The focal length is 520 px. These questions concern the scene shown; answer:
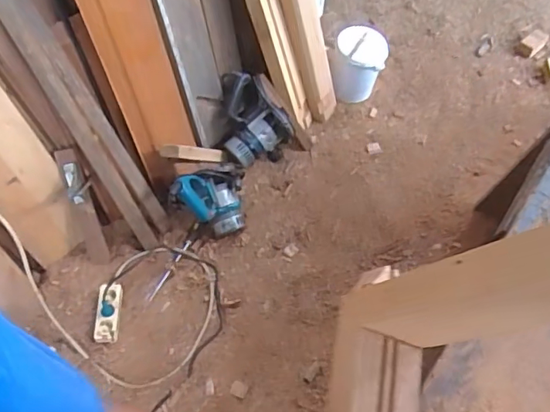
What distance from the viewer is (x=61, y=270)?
58.10 inches

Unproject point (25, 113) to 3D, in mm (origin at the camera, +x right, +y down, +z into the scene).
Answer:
(-610, -227, 1264)

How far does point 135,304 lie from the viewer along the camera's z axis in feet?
4.749

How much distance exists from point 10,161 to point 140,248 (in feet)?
1.432

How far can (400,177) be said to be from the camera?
68.15 inches

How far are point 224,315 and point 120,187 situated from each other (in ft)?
1.517

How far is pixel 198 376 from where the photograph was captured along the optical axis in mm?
1372

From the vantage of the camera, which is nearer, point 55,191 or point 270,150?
point 55,191

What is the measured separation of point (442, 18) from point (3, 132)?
1.807 meters

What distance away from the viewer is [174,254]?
1.523 metres

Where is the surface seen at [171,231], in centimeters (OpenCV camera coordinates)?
(-31.4, 7.7, 157.8)

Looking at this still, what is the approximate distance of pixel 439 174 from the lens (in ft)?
5.563

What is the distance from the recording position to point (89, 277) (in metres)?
1.467

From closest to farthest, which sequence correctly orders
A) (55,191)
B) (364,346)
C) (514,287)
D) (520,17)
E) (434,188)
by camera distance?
1. (514,287)
2. (364,346)
3. (55,191)
4. (434,188)
5. (520,17)

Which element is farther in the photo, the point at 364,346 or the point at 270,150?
the point at 270,150

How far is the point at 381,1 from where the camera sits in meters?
2.316

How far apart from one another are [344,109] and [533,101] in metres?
0.711

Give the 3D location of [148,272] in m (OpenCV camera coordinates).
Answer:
(-0.365, 0.193, 1.495)

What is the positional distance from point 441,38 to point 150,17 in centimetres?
131.5

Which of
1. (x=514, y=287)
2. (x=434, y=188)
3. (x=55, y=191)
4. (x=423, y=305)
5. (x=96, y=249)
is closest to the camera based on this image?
(x=514, y=287)

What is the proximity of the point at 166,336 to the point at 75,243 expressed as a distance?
0.385m

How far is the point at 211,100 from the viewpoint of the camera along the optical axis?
1.647m

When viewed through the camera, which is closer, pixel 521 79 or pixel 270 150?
pixel 270 150
